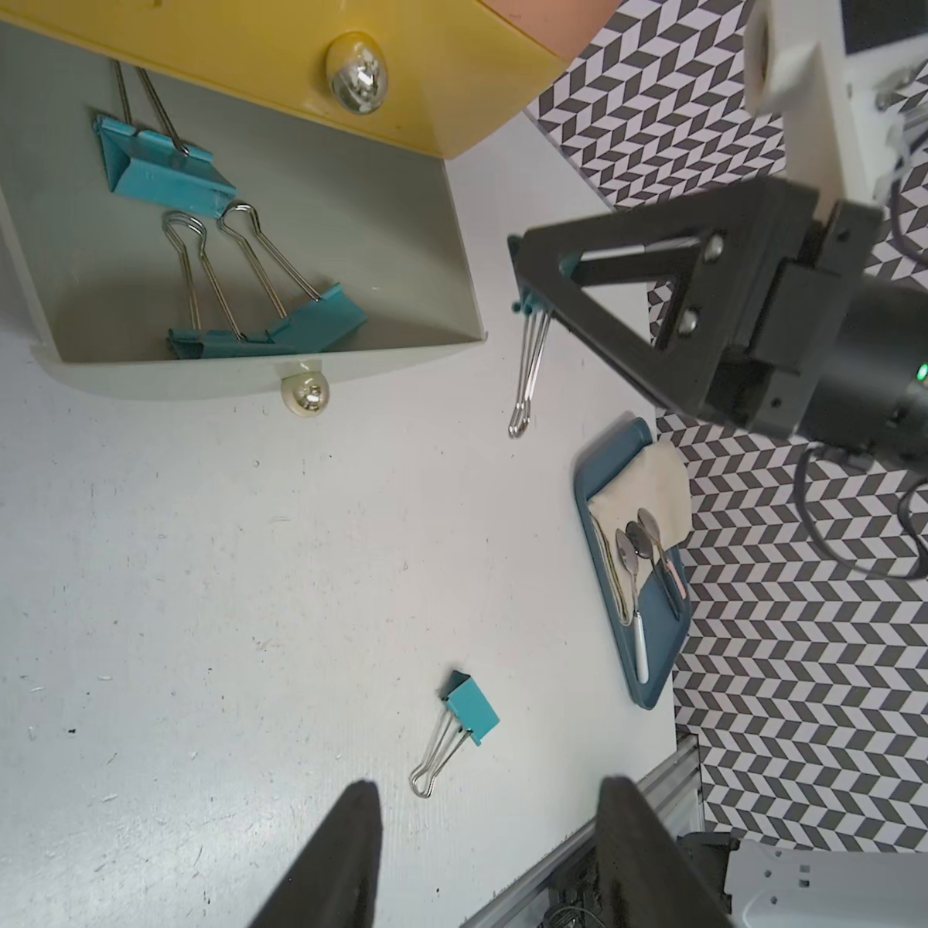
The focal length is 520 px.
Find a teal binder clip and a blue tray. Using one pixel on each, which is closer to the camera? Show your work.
Teal binder clip: at (160, 168), depth: about 24.4 cm
Blue tray: at (609, 455), depth: about 63.1 cm
Compare the depths: 24.4 < 63.1
Answer: teal binder clip
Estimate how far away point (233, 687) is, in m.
0.278
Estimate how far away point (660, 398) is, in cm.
18.3
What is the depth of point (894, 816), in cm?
65.3
